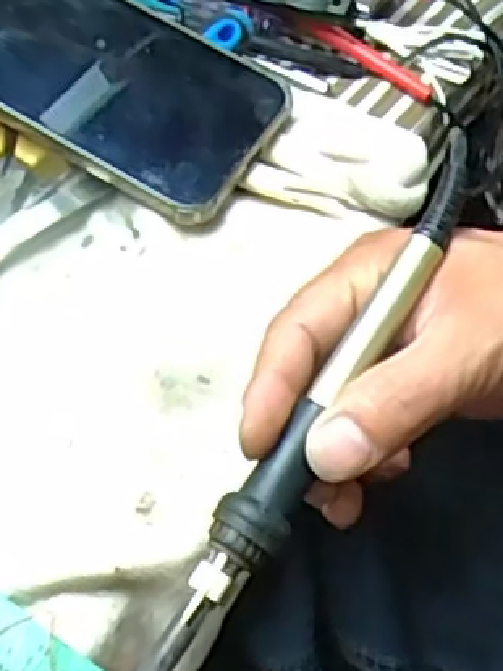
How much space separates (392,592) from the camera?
378 mm

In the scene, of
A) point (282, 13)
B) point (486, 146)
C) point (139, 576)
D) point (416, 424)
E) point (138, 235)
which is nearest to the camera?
point (416, 424)

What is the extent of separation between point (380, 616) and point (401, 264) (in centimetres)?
15.1

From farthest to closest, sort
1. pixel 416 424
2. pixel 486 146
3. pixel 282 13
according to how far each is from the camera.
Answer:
pixel 486 146 > pixel 282 13 > pixel 416 424

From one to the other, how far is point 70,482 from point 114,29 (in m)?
0.183

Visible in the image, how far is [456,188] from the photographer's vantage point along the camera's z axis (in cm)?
31.5

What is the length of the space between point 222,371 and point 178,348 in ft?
0.058

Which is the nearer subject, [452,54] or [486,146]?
[452,54]

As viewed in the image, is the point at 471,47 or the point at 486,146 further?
the point at 486,146

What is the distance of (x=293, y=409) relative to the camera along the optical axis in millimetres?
294

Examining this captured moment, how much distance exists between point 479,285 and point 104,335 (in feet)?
0.445

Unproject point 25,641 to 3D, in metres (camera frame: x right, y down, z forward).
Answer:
(-0.067, 0.090, 0.290)

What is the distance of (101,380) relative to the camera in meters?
0.343

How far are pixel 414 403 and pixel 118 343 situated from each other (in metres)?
0.120

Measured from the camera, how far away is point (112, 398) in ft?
1.110

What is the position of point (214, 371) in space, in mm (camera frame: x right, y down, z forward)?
(-13, 13, 347)

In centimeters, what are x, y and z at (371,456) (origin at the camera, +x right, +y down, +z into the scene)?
(3.5, 3.5, 28.2)

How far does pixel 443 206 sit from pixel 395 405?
7.2 cm

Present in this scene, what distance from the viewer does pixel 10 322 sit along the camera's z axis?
1.170ft

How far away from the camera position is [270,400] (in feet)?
0.959

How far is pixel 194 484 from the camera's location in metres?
0.326

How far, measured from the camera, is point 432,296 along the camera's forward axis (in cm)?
30.4

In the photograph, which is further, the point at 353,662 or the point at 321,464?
the point at 353,662
